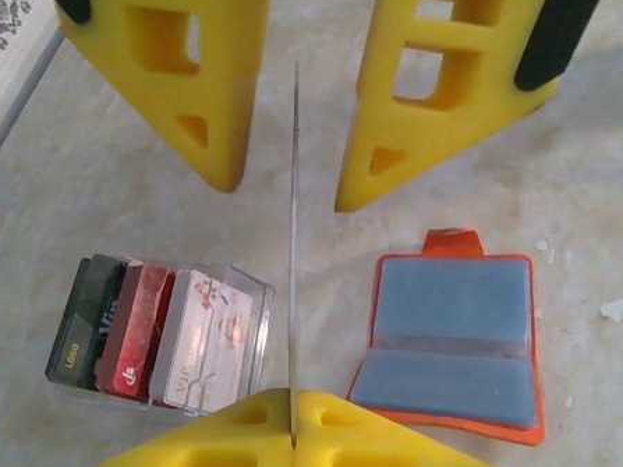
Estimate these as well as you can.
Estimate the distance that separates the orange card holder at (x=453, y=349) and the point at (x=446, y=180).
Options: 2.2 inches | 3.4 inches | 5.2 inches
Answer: 5.2 inches
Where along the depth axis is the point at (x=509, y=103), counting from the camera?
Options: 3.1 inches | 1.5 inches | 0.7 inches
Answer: 3.1 inches
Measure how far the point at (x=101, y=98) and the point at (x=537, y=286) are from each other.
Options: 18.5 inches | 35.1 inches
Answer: 18.5 inches
